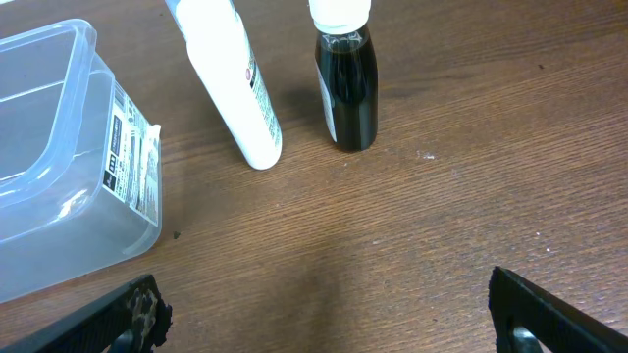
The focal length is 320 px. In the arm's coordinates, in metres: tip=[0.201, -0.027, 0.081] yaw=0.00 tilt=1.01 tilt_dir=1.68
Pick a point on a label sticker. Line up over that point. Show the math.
Label sticker: at (130, 152)
Spot straight below the gripper: (338, 331)
Error right in the picture ~ -0.127 m
Error up in the picture ~ 0.100 m
Picture right, in the arm's axes = (cos(yaw), sin(yaw)) = (cos(0.00), sin(0.00)) = (1.000, 0.000)
Picture up, in the arm's axes = (-sin(yaw), cos(yaw)) = (0.000, 1.000)
Move = error right * picture right + error up * picture up = -0.127 * (1.000, 0.000) + 0.100 * (0.000, 1.000) = (-0.127, 0.100) m
Target = tip + move = (0.201, -0.027) + (-0.127, 0.100) = (0.074, 0.073) m
Length of the move = sqrt((-0.127)**2 + 0.100**2) = 0.162 m
Lined up to begin with (within 0.02 m)? 0.162 >= 0.02, so no
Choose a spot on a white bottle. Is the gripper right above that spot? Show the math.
White bottle: at (231, 83)
Spot straight below the gripper: (338, 331)
Error right in the picture ~ -0.046 m
Error up in the picture ~ 0.111 m
Picture right, in the arm's axes = (cos(yaw), sin(yaw)) = (cos(0.00), sin(0.00)) = (1.000, 0.000)
Picture up, in the arm's axes = (-sin(yaw), cos(yaw)) = (0.000, 1.000)
Move = error right * picture right + error up * picture up = -0.046 * (1.000, 0.000) + 0.111 * (0.000, 1.000) = (-0.046, 0.111) m
Target = tip + move = (0.201, -0.027) + (-0.046, 0.111) = (0.155, 0.084) m
Length of the move = sqrt((-0.046)**2 + 0.111**2) = 0.120 m
Lined up (within 0.02 m)? 0.120 >= 0.02, so no
